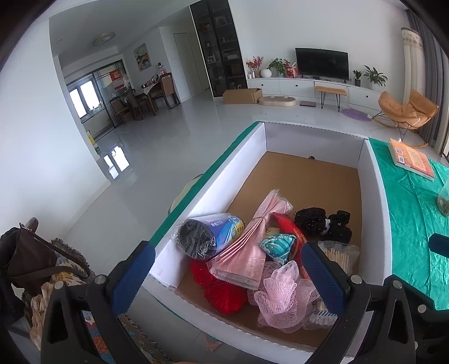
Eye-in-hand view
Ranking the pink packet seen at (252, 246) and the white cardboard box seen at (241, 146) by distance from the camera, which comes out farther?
white cardboard box
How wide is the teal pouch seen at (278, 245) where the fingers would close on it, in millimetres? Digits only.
47
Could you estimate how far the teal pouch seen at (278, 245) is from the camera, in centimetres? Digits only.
23.4
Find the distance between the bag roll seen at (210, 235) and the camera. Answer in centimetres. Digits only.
22.3
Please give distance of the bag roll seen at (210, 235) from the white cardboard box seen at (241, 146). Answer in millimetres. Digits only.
234
